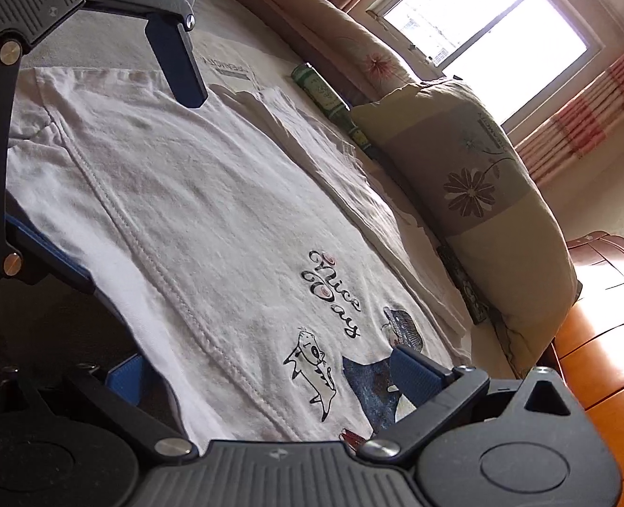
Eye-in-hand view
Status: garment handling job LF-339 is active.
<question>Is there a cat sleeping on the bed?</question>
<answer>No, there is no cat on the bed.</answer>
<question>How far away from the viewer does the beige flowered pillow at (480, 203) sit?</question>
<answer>~643mm.</answer>
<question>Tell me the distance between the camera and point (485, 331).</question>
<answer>~601mm.</answer>
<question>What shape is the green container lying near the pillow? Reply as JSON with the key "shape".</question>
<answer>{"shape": "cylinder"}</answer>
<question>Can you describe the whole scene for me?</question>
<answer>A white garment with printed lettering and cartoon-like figures is spread out on a bed, with dark gripper parts visible around the edges of the view. Flowered pillows and a green container lie beyond it. A bright window with patterned curtains is in the background, and a shiny orange-brown headboard is at the right.</answer>
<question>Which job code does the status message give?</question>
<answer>Job LF-339.</answer>
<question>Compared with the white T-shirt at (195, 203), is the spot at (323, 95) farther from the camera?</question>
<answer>Yes.</answer>
